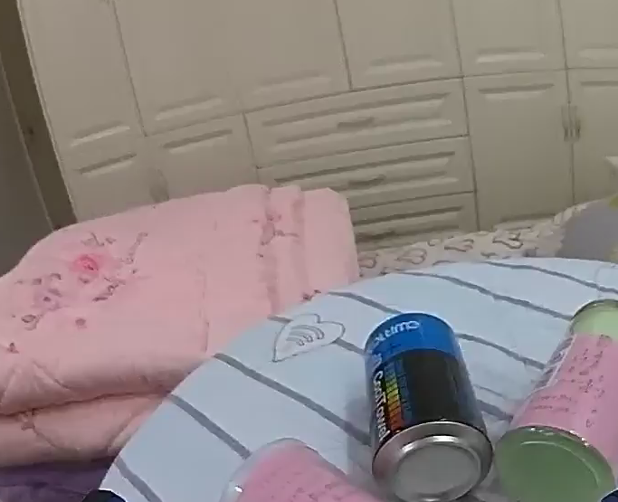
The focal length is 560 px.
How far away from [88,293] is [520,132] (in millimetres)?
1570

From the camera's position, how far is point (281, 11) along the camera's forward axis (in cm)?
183.7

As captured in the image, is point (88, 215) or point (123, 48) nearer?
point (123, 48)

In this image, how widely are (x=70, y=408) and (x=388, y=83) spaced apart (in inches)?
59.34

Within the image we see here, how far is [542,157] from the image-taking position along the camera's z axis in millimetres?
1946

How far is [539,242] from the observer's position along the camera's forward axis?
1.485m

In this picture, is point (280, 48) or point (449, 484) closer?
point (449, 484)

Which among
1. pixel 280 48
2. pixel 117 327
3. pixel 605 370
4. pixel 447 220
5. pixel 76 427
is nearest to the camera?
pixel 605 370

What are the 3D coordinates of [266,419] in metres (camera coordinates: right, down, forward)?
(-0.031, 0.117, 0.378)

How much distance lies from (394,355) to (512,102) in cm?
181.3

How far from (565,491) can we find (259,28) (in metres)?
1.894

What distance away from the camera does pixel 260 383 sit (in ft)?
1.385

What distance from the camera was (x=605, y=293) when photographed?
0.434 metres

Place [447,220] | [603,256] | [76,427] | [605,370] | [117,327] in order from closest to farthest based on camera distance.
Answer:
[605,370], [76,427], [117,327], [603,256], [447,220]

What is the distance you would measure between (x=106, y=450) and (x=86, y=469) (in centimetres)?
9.2

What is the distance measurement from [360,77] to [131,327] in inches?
51.97

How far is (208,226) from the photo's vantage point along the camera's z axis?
1.371 meters

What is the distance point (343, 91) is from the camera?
6.335 ft

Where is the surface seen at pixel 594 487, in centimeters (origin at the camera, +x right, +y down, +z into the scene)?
(13.4, 10.8, 22.0)

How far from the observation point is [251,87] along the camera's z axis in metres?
1.947

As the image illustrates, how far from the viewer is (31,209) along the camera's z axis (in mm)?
3369

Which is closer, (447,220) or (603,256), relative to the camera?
(603,256)

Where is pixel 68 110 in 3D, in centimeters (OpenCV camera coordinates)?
(-94.7, -57.5, 201.7)
